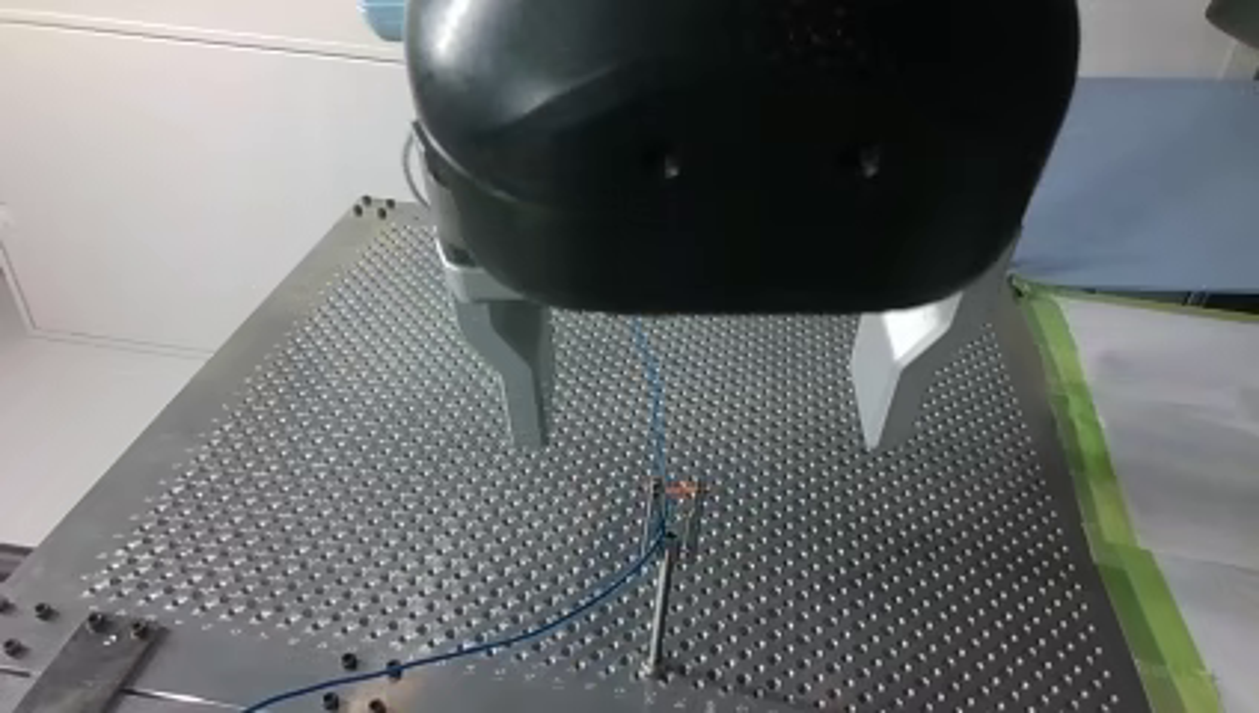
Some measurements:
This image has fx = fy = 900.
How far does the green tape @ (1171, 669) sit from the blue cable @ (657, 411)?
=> 44.5 centimeters
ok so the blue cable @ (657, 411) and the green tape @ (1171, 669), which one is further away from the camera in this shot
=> The blue cable
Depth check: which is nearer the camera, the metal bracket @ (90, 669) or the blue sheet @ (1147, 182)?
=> The metal bracket
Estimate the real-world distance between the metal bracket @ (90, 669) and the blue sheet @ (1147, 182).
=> 122.9 centimeters
